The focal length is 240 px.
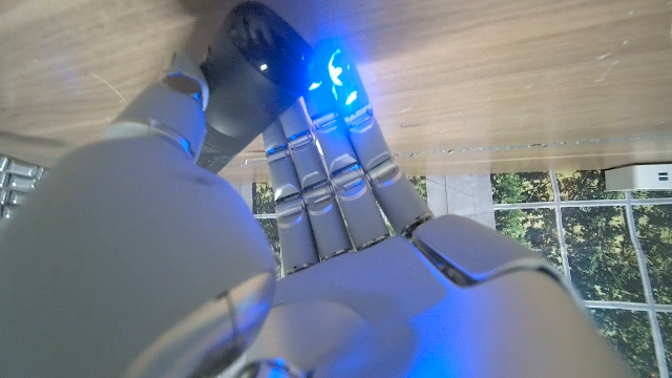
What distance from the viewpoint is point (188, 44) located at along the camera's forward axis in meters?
0.140

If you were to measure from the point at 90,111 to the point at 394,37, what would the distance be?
297 mm

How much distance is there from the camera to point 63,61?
0.157 metres

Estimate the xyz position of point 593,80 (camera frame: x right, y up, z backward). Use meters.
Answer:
(0.195, 0.078, -0.175)

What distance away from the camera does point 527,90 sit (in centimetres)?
18.9

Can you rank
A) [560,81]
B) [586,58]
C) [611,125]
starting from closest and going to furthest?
[586,58] → [560,81] → [611,125]

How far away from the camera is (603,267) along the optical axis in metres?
0.500

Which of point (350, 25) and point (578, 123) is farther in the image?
point (578, 123)

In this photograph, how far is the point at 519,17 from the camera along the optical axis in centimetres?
12.0

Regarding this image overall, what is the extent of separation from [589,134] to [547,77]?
207 mm

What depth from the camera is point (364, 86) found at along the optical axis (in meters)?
0.185

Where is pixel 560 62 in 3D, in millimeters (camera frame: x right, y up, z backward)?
(150, 79, -154)

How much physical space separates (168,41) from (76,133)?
11.54 inches

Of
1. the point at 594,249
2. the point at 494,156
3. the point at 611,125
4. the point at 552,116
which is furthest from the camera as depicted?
the point at 594,249

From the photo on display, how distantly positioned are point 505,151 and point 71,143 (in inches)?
26.14

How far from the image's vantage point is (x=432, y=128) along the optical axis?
0.901ft

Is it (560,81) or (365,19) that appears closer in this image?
(365,19)

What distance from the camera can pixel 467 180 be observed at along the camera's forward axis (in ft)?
1.943

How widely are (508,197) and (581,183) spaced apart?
140 mm

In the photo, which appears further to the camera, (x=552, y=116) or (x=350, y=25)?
(x=552, y=116)

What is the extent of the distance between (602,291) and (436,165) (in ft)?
1.410

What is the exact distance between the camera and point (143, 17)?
4.75 inches

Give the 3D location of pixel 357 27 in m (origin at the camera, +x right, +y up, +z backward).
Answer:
(0.014, 0.082, -0.127)
